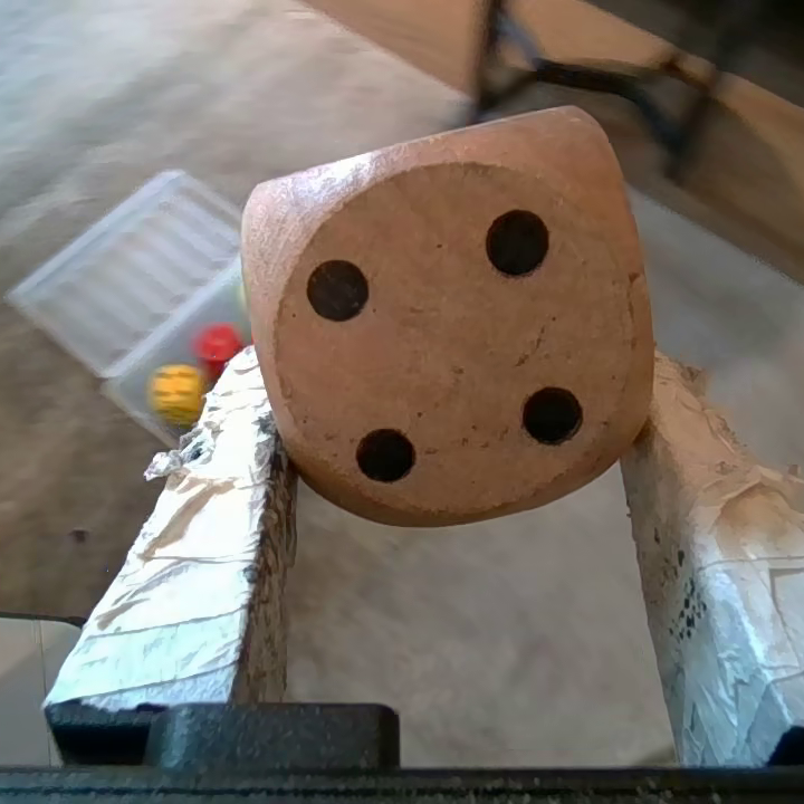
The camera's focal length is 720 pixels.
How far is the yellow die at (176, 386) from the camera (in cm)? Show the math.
Real size ≈ 6.3 cm
Opposite edges: (170, 422), (181, 365)
Apparent size = sqrt((181 - 170)^2 + (422 - 365)^2) = 58 px
Distance from the camera = focal length * real size / apparent size = 720 * 6.3 / 58 = 78.2 cm
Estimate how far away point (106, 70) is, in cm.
107.5
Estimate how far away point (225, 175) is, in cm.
98.0
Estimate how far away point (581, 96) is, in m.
1.06
